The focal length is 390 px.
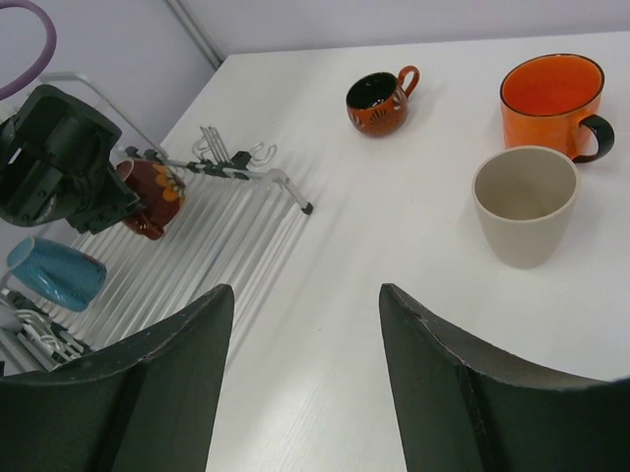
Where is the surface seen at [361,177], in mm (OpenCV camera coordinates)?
(64, -84, 527)

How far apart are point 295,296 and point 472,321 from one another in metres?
0.203

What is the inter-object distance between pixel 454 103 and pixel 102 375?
1.821ft

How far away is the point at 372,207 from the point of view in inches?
19.38

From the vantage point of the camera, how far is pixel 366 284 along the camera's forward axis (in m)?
0.440

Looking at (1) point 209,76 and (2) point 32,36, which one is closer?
(2) point 32,36

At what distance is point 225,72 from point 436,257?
0.675m

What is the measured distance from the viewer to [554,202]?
33.9cm

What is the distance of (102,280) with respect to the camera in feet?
1.894

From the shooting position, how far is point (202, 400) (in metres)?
0.107

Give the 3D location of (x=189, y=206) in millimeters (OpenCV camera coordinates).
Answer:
(-213, -56, 654)

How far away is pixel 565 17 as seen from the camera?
1.646 ft

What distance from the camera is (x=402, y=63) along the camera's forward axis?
618 mm

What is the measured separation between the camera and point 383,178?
51.0 cm

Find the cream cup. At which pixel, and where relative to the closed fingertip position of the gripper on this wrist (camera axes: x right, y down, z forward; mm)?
(525,206), offset (207, -51, 221)

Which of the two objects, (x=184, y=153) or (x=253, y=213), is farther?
(x=184, y=153)

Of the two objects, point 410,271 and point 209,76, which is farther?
point 209,76

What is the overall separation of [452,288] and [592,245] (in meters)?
0.134
